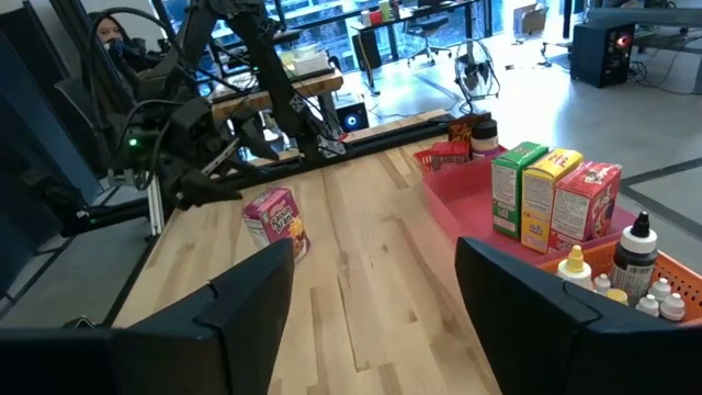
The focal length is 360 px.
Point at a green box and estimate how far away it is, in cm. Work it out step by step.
Location: (520, 157)
Opposite edges: (495, 229), (524, 141)
Size in the image = √((524 - 495)² + (229 - 141)²) = 93 px
True size ≈ 13.3 cm
Depth = focal length × true size / size in the image = 360 × 13.3 / 93 = 51.5 cm
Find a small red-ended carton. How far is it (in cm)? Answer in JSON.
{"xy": [588, 188], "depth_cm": 39.0}
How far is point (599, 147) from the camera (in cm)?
223.1
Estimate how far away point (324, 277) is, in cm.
54.6
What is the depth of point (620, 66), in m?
2.96
